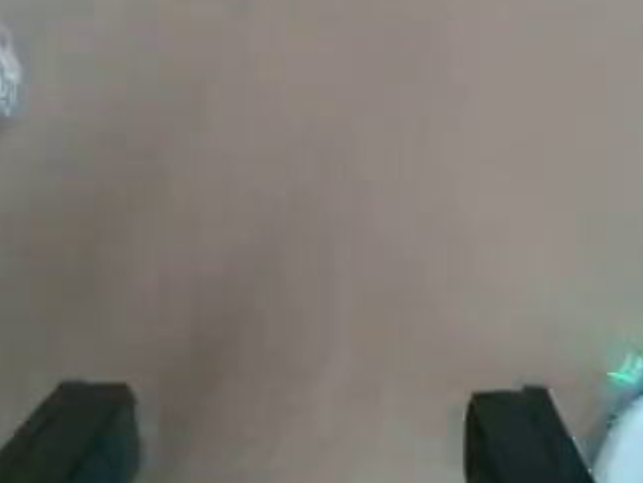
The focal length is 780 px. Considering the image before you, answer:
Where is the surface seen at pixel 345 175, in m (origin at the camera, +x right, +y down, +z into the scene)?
(0.015, -0.041, 0.469)

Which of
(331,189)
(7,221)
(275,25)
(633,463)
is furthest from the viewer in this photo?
(633,463)

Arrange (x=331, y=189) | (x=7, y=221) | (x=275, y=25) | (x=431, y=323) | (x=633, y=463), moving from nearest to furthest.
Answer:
1. (x=7, y=221)
2. (x=275, y=25)
3. (x=331, y=189)
4. (x=431, y=323)
5. (x=633, y=463)

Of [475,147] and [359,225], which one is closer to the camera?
[359,225]

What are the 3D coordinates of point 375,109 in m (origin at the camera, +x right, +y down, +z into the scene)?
(0.034, -0.083, 0.476)

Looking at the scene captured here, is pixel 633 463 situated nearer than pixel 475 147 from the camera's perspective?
No

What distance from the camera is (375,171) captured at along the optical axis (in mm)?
480

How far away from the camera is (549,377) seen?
0.575m

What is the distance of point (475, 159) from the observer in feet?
1.708

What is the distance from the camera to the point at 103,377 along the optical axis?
0.405m

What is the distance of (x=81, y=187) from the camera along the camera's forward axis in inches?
15.33

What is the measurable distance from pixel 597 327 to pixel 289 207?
0.287 metres

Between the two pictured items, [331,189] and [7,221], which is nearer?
[7,221]

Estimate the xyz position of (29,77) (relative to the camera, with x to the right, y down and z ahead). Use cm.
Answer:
(-14.0, -7.9, 37.1)

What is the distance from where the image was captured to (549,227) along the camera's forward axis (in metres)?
0.563

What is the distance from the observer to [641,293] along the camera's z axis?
623 millimetres

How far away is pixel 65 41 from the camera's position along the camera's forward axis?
378 mm

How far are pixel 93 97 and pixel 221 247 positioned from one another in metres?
0.105

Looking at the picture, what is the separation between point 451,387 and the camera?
1.726 ft

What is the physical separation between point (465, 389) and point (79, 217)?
0.928 ft

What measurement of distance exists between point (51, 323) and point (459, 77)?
0.967ft

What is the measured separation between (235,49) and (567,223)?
0.954 ft

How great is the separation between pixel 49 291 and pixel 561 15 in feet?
1.318
